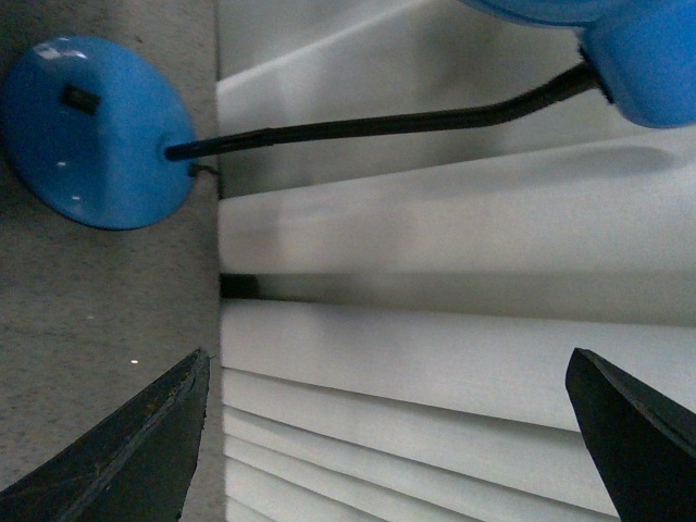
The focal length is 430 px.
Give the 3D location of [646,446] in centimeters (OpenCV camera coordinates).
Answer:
(5.4, 3.3, 7.8)

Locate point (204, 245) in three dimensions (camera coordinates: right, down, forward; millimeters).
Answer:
(-134, -20, 402)

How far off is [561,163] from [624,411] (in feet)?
0.600

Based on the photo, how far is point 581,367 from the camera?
97 mm

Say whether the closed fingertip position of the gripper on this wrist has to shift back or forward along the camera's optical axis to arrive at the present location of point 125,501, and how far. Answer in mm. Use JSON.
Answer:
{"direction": "back", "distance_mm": 33}

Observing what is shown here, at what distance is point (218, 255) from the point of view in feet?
1.359

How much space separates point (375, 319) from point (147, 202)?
200mm

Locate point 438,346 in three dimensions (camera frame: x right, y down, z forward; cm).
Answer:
(5.7, 5.1, 27.5)

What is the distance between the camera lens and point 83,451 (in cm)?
6.5

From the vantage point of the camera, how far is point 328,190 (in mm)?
342

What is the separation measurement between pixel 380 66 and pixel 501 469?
0.275 metres

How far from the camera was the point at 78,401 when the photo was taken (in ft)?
1.017

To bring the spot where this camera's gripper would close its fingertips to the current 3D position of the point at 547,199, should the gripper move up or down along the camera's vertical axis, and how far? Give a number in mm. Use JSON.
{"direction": "up", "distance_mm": 59}

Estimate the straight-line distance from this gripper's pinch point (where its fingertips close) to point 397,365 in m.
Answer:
0.193

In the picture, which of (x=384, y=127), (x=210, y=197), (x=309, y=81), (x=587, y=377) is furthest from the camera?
(x=210, y=197)

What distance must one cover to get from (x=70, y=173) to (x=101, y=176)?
0.064 feet

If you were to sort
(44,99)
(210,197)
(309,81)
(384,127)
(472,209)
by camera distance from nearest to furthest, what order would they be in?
(384,127) → (472,209) → (44,99) → (309,81) → (210,197)

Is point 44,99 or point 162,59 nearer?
point 44,99

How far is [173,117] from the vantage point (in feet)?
1.156

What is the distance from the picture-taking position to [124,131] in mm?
314

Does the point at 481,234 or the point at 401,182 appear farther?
the point at 401,182

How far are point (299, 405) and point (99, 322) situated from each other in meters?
0.165

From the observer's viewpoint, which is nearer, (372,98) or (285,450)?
(372,98)

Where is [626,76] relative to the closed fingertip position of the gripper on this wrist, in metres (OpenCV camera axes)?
(0.094, -0.092, 0.056)

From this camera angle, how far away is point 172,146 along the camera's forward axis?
337 millimetres

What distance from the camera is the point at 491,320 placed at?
277 millimetres

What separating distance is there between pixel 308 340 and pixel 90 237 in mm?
180
